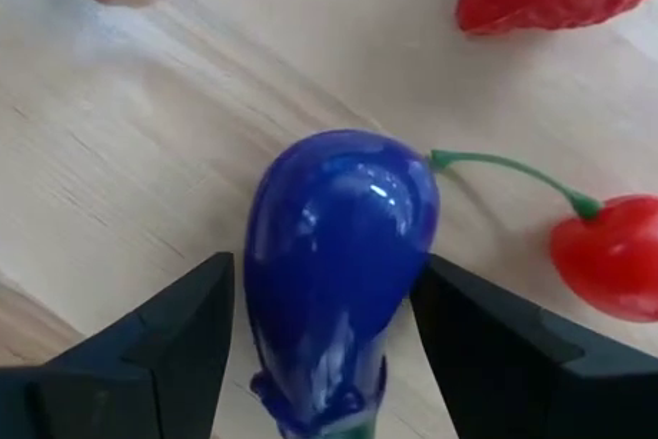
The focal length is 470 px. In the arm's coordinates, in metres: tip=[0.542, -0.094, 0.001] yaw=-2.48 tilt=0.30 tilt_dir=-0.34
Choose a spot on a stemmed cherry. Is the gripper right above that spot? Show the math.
Stemmed cherry: pixel (627, 255)
Spot straight below the gripper: (328, 271)
Offset right in the image ~ 0.056 m
Offset up in the image ~ 0.011 m
Image right, in the arm's axes = (cos(yaw), sin(yaw)) = (cos(-2.48), sin(-2.48)) = (-0.789, -0.614)
Image up, in the arm's axes = (-sin(yaw), cos(yaw)) = (0.614, -0.789)
Move = offset right * image right + offset up * image up = 0.056 * (-0.789, -0.614) + 0.011 * (0.614, -0.789) = (-0.037, -0.043) m
Goal = tip + move = (0.542, -0.094) + (-0.037, -0.043) = (0.505, -0.137) m
Distance to move = sqrt((-0.037)**2 + (-0.043)**2) = 0.057 m
Lined up (within 0.02 m)? 0.057 >= 0.02, so no
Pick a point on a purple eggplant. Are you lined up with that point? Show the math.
Purple eggplant: pixel (339, 269)
Spot straight below the gripper: (328, 271)
Offset right in the image ~ 0.004 m
Offset up in the image ~ 0.006 m
Image right, in the arm's axes = (cos(yaw), sin(yaw)) = (cos(-2.48), sin(-2.48)) = (-0.789, -0.614)
Image up, in the arm's axes = (-sin(yaw), cos(yaw)) = (0.614, -0.789)
Move = offset right * image right + offset up * image up = 0.004 * (-0.789, -0.614) + 0.006 * (0.614, -0.789) = (0.001, -0.007) m
Goal = tip + move = (0.542, -0.094) + (0.001, -0.007) = (0.543, -0.101) m
Distance to move = sqrt(0.001**2 + (-0.007)**2) = 0.007 m
Lined up (within 0.02 m)? 0.007 < 0.02, so yes
